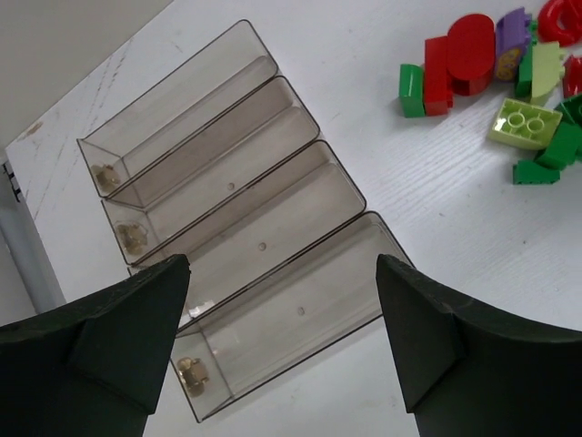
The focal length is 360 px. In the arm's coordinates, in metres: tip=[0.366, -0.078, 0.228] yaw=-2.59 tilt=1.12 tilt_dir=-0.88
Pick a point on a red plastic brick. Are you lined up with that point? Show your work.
Red plastic brick: pixel (471, 34)
Going straight down, the gripper lands at: (349, 282)
Offset right in the image ≈ 0.124 m
Offset up in the image ≈ 0.213 m
Image right, in the arm's axes = (cos(yaw), sin(yaw)) = (cos(-2.59), sin(-2.59)) = (-0.852, -0.524)
Image up, in the arm's axes = (-sin(yaw), cos(yaw)) = (0.524, -0.852)
Move = offset right × image right + offset up × image up = 0.124 × (-0.852, -0.524) + 0.213 × (0.524, -0.852) = (0.006, -0.246) m
New position = tip + move = (0.366, -0.078) + (0.006, -0.246) = (0.372, -0.324) m
Distance to move = √(0.006² + (-0.246)²) = 0.246 m
Lined up (within 0.02 m)? 0.246 ≥ 0.02, so no
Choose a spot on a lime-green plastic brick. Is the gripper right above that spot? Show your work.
Lime-green plastic brick: pixel (522, 125)
Going straight down, the gripper lands at: (349, 282)
Offset right in the image ≈ 0.160 m
Offset up in the image ≈ 0.132 m
Image right, in the arm's axes = (cos(yaw), sin(yaw)) = (cos(-2.59), sin(-2.59)) = (-0.852, -0.524)
Image up, in the arm's axes = (-sin(yaw), cos(yaw)) = (0.524, -0.852)
Move = offset right × image right + offset up × image up = 0.160 × (-0.852, -0.524) + 0.132 × (0.524, -0.852) = (-0.067, -0.196) m
New position = tip + move = (0.366, -0.078) + (-0.067, -0.196) = (0.299, -0.274) m
Distance to move = √((-0.067)² + (-0.196)²) = 0.207 m
Lined up (within 0.02 m)? 0.207 ≥ 0.02, so no
